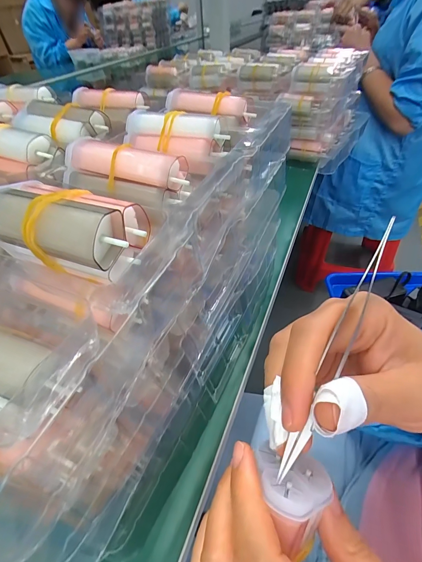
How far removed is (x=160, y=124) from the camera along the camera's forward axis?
0.185 meters

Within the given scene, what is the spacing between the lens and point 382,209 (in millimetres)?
951

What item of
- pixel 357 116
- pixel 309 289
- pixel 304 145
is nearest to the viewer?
pixel 304 145

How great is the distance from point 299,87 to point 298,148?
3.54 inches

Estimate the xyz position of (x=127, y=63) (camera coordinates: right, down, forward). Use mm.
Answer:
(-428, -1125, 1536)

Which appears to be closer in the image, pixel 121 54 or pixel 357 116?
pixel 357 116

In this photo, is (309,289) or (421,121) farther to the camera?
(309,289)

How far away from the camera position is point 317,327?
0.442 feet

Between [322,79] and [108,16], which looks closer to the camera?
[322,79]

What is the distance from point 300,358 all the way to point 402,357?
0.180ft

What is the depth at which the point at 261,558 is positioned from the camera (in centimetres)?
10.9

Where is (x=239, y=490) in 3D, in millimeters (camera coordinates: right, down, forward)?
(12, 89, 126)

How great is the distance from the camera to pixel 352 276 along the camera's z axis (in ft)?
2.271

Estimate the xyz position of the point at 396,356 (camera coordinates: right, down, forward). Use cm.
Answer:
(9.0, 3.7, 14.5)

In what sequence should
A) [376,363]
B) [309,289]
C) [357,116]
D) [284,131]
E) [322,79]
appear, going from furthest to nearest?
[309,289] → [357,116] → [322,79] → [284,131] → [376,363]

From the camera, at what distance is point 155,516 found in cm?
19.0

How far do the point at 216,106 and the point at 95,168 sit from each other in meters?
0.103

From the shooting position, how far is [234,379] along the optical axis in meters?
0.252

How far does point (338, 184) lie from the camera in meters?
0.933

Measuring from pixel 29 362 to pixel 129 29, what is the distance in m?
2.093

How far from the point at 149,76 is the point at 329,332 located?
612mm

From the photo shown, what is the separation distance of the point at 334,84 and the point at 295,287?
0.822 metres

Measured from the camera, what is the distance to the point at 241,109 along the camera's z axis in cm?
20.6
